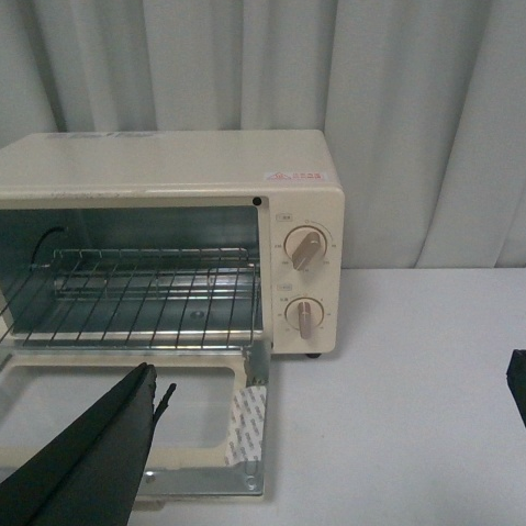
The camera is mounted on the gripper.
**In the real world, how wide is the sticker seen at 243,448?**
I'd say 3 cm.

